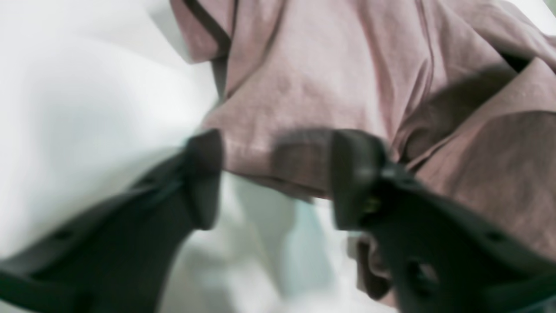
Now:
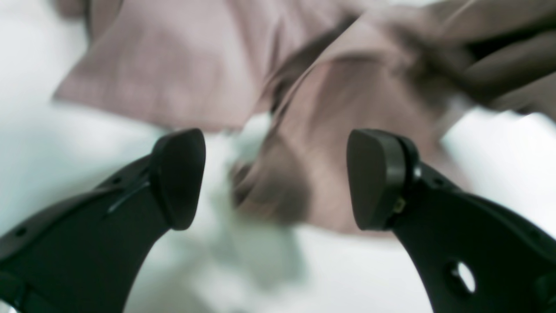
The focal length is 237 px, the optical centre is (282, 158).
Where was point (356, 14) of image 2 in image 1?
[517, 52]
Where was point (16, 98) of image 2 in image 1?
[159, 148]
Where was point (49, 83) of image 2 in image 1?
[186, 132]
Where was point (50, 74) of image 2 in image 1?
[187, 122]
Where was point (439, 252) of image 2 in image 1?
on the gripper
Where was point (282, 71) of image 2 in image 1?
[417, 118]
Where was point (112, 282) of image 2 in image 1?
on the gripper
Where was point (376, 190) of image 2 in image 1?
on the gripper
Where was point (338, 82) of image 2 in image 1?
[498, 139]
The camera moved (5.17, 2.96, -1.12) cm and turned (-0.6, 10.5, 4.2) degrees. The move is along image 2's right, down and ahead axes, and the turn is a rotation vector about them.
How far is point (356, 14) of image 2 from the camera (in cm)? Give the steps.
Match in image 1: (517, 52)
Lens distortion: too large to triangulate
Depth ~ 16.4 cm
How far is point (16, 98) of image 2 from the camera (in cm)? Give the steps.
Match in image 1: (159, 148)
Lens distortion: too large to triangulate
Depth ~ 11.6 cm
